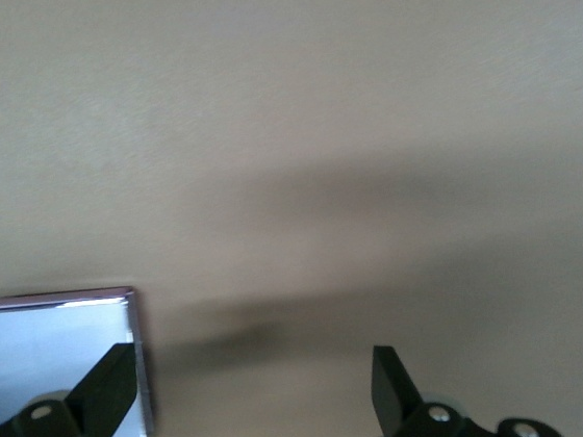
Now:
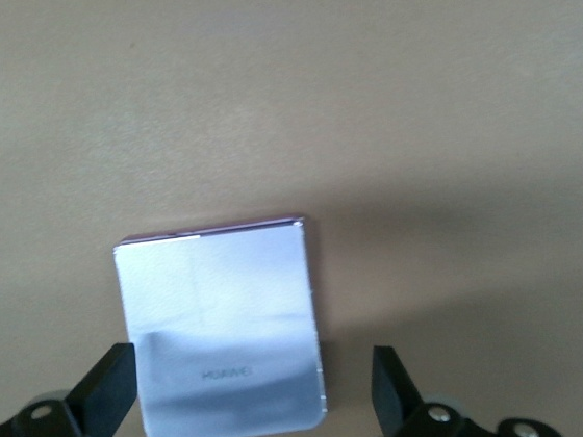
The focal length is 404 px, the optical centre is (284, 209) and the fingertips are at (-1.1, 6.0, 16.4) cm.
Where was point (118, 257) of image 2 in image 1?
out of view
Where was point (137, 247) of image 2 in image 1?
out of view
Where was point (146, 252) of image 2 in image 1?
out of view
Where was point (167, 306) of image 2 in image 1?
[13, 362]
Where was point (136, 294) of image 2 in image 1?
out of view
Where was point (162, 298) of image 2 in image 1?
[10, 355]
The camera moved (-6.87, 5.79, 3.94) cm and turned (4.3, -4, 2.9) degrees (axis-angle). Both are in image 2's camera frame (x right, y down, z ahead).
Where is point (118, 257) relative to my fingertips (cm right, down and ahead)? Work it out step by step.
In image 1: out of view, so can't triangulate
Depth by eye: about 16.0 cm
Right of the camera = (x - centre x) * depth / focal length = (118 - 284) * 16.0 / 404 = -6.6 cm
Down from the camera = (y - centre y) * depth / focal length = (257 - 209) * 16.0 / 404 = 1.9 cm
Offset = (right, down, depth) - fingertips = (-6.6, 1.9, 16.0) - (-1.1, 6.0, 16.4) = (-5.5, -4.1, -0.4) cm
Between the fingers? no
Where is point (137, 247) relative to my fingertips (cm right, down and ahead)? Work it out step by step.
In image 1: out of view, so can't triangulate
Depth by eye: about 15.9 cm
Right of the camera = (x - centre x) * depth / focal length = (137 - 284) * 15.9 / 404 = -5.8 cm
Down from the camera = (y - centre y) * depth / focal length = (247 - 209) * 15.9 / 404 = 1.5 cm
Offset = (right, down, depth) - fingertips = (-5.8, 1.5, 15.9) - (-1.1, 6.0, 16.4) = (-4.7, -4.5, -0.5) cm
Between the fingers? no
